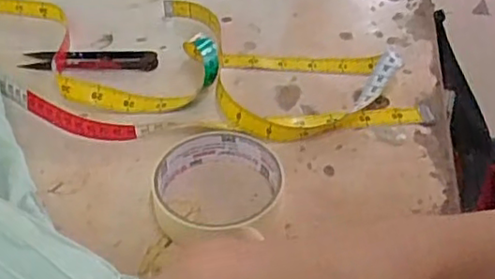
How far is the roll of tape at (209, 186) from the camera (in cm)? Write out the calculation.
Opposite edges: (151, 185), (283, 185)
Actual span ≈ 8.6 cm
Span in pixels = 283 - 151 = 132 px
Focal length ≈ 630 px
Depth = focal length × actual span / span in pixels = 630 × 8.6 / 132 = 41.0 cm
